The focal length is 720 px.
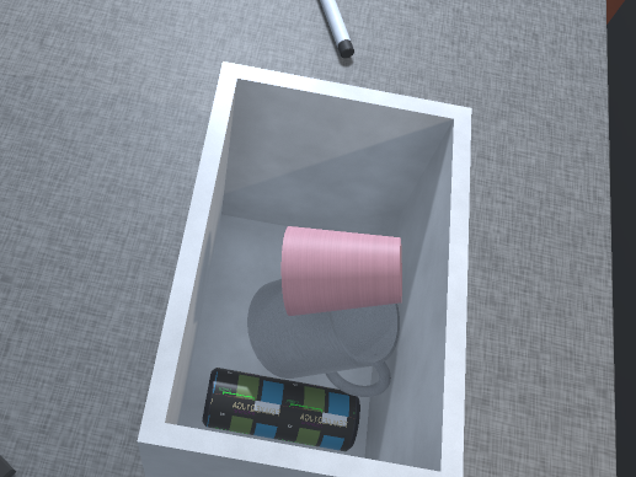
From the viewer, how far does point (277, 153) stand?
2.111 ft

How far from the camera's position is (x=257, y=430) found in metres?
0.618

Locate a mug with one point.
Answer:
(320, 341)

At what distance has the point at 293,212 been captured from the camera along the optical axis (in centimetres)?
73.0

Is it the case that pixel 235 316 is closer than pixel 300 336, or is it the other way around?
pixel 300 336

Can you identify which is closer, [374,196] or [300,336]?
[300,336]

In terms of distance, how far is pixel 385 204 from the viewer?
700 mm

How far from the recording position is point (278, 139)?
0.626 meters

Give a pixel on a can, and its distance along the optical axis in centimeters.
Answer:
(281,409), 61.4 centimeters

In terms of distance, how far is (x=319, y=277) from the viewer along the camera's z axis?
19.76 inches

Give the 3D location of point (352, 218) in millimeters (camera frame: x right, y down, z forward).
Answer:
(34, -20, 728)

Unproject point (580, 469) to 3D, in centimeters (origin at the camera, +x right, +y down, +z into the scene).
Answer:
(24.5, 21.7, 69.6)

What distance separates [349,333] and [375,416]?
7.8 cm

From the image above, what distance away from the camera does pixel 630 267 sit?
129.6 centimetres

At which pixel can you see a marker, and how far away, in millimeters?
[332,14], 888 millimeters

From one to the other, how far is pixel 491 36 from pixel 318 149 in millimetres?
414

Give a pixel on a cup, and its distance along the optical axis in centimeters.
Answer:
[338,271], 50.1 centimeters

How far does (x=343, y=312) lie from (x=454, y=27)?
46.0 centimetres

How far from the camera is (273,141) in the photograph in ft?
2.065

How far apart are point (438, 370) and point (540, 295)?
12.70 inches
